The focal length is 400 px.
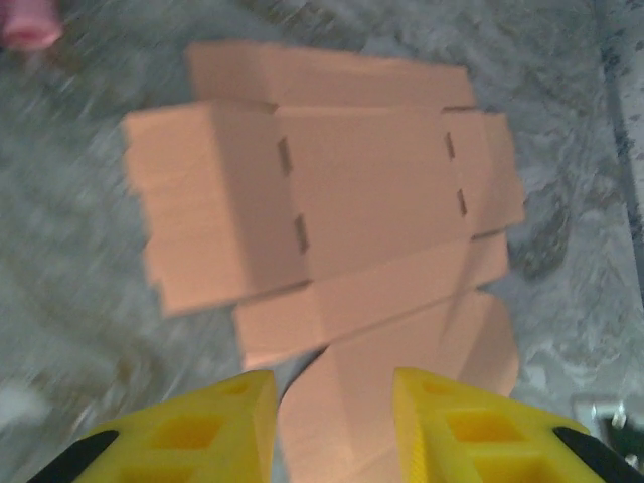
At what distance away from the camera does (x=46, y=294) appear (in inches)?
6.60

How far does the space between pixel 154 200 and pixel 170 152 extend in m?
0.03

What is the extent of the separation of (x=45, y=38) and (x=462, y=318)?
29.9 centimetres

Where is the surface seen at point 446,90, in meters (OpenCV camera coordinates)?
(0.096, -0.122, 0.316)

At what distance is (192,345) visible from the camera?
197mm

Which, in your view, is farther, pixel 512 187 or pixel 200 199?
pixel 512 187

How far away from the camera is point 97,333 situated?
0.577ft

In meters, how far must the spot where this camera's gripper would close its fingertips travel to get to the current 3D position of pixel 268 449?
0.02

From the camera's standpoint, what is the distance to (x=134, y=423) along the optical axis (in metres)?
0.07

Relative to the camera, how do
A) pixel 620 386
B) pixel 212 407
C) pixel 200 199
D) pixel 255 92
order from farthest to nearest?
pixel 620 386 > pixel 255 92 > pixel 200 199 > pixel 212 407

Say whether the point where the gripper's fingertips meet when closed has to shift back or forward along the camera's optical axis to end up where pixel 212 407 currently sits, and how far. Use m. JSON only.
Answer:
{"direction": "back", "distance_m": 0.022}

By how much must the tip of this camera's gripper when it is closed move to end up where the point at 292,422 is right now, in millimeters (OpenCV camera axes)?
(-21, 66, 127)

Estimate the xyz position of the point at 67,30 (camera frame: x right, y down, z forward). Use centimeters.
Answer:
(-12.0, -9.8, 18.1)

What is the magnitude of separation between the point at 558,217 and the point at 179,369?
0.37 metres

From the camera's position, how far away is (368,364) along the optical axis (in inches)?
9.87

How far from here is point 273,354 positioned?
0.716ft

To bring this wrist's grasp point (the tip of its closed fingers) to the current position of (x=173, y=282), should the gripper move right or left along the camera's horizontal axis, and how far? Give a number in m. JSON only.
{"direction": "left", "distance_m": 0.077}

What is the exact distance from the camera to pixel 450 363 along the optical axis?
0.944 feet

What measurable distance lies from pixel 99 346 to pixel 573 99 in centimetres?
48.8

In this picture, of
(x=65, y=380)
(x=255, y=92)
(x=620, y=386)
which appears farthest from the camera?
(x=620, y=386)

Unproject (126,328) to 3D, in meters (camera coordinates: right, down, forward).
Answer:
(-0.093, 0.040, 0.182)

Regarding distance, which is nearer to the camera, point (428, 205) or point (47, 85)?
point (47, 85)

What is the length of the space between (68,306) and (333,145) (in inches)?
6.65

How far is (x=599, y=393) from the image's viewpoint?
0.39 metres

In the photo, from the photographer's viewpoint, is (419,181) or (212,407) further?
(419,181)

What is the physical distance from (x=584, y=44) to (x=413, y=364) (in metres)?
0.43

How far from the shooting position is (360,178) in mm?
262
